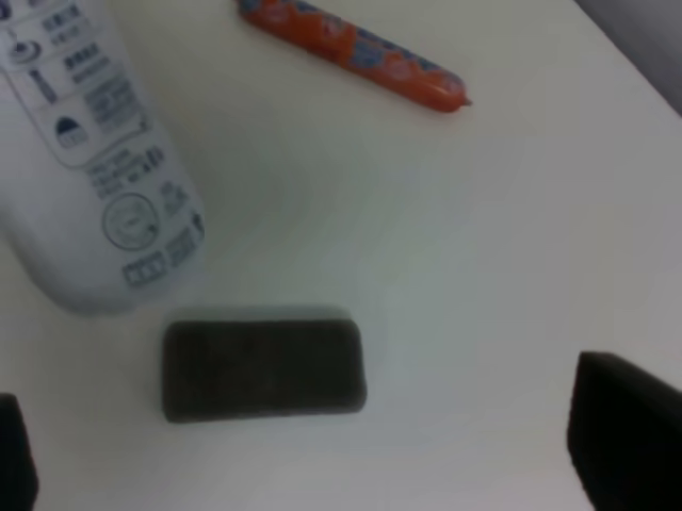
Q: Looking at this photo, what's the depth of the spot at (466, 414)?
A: ~407 millimeters
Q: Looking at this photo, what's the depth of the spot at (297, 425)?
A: ~386 millimeters
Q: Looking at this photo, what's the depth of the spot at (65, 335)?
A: ~375 millimeters
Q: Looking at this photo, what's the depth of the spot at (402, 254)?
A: ~433 millimeters
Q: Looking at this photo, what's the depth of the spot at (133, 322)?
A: ~385 millimeters
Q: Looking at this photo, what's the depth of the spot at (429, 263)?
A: ~435 millimeters
